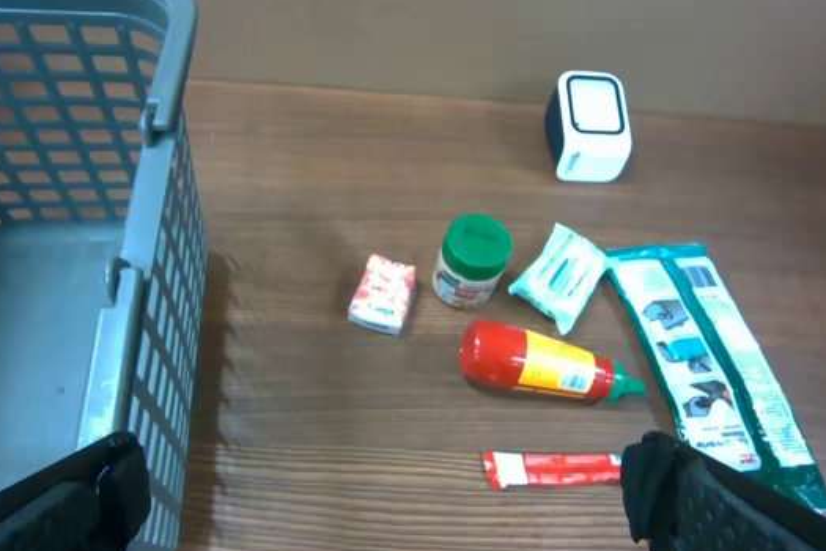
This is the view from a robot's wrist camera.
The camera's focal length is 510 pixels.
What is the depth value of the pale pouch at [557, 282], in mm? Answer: approx. 543 millimetres
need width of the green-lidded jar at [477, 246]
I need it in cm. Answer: approx. 6.1 centimetres
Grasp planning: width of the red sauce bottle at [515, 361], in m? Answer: approx. 0.051 metres
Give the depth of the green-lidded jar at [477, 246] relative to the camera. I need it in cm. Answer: approx. 49.2 centimetres
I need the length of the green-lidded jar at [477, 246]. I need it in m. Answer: approx. 0.098 metres
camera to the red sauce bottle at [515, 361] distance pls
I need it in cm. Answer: approx. 45.7 centimetres
